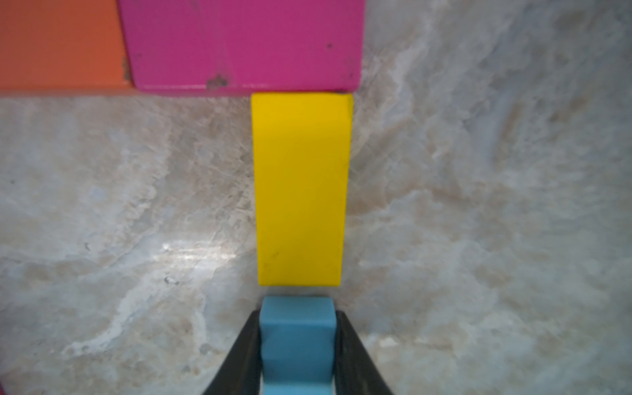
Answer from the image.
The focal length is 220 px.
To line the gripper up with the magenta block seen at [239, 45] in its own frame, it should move 18 mm to the left and 95 mm up.
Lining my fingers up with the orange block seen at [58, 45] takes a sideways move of 66 mm to the left.
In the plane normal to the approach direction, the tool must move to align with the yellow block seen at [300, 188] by 1 mm to the left and 60 mm up.
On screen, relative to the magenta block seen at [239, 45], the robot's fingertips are lower.
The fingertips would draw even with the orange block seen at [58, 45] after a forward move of 6 mm.
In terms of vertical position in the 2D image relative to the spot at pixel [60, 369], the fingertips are further up.
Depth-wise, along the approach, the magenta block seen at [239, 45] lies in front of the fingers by 8 mm.
